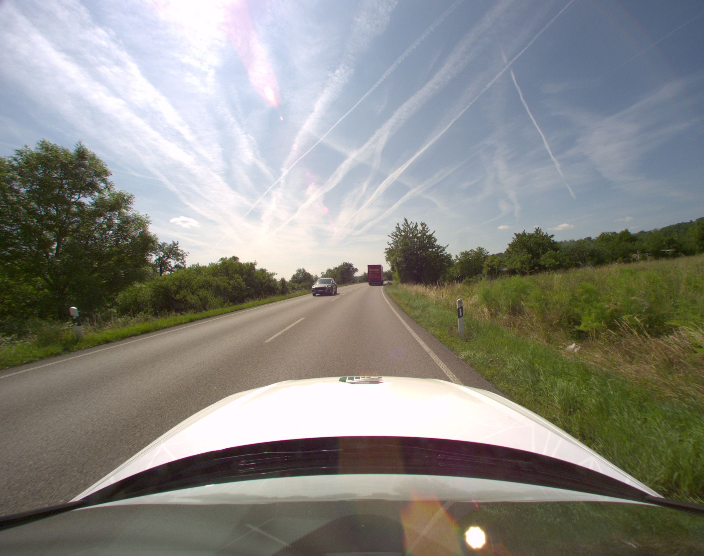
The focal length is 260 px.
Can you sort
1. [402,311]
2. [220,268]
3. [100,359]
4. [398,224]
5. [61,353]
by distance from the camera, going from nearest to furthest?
[100,359] → [61,353] → [402,311] → [220,268] → [398,224]

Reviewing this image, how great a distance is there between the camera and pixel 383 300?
57.5 feet

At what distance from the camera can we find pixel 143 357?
5.37 metres

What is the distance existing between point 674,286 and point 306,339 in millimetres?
9016

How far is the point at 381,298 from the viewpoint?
18.9 meters

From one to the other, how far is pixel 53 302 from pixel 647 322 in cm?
2225

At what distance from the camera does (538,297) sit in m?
8.19

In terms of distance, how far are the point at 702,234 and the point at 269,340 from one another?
9981 cm

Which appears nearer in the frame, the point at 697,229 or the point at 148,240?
the point at 148,240

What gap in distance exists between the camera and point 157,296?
22297 millimetres

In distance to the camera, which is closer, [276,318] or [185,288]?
[276,318]

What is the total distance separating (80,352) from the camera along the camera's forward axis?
602cm

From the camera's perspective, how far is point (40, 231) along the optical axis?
14541mm

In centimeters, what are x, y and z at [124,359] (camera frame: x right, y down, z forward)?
(-464, 164, 525)

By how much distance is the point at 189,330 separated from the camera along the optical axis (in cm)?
841

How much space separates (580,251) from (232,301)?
198ft

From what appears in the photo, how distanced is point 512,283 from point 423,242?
24.6 meters

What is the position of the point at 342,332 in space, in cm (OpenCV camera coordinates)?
(-41, 154, 741)

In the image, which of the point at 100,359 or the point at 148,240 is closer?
the point at 100,359

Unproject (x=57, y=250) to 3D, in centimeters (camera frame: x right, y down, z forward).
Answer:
(-1918, -163, 1689)

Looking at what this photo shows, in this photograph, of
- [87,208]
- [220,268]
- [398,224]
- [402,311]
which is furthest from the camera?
[398,224]

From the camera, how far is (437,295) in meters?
14.2

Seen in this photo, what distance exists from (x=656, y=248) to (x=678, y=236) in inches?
503
